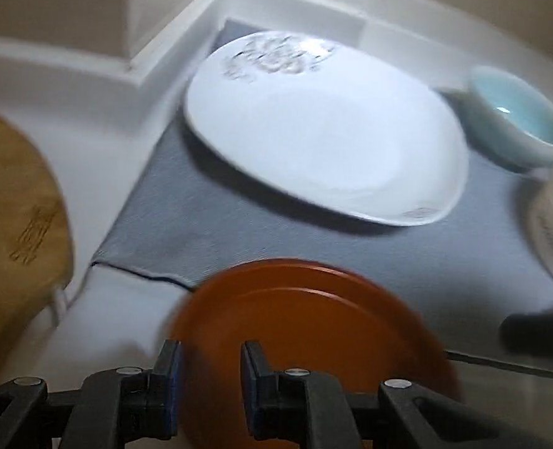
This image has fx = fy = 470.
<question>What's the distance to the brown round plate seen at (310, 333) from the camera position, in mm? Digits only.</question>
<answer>242</answer>
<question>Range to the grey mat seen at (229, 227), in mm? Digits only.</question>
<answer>283</answer>
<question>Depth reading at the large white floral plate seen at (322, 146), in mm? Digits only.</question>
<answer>348</answer>
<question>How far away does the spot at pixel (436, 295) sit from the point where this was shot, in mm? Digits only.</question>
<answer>289</answer>
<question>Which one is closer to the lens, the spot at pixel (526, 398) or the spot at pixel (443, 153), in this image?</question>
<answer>spot at pixel (526, 398)</answer>
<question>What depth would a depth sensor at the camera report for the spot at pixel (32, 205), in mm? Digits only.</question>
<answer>241</answer>
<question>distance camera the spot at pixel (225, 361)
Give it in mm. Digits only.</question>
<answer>213</answer>
